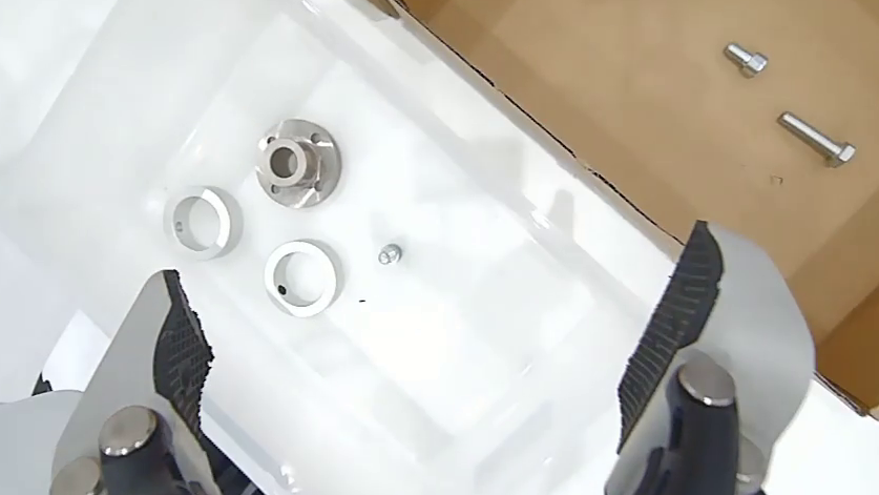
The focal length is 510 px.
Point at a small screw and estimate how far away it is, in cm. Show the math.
Pixel: (837, 151)
Endpoints: (781, 125), (850, 160)
Span in pixels = sqrt((850 - 781)**2 + (160 - 125)**2) = 77 px
Physical span ~ 3.9 cm
Depth = focal length * physical span / span in pixels = 510 * 3.9 / 77 = 25.8 cm
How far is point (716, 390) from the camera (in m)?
0.078
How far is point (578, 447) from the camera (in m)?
0.322
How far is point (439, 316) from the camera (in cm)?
32.8
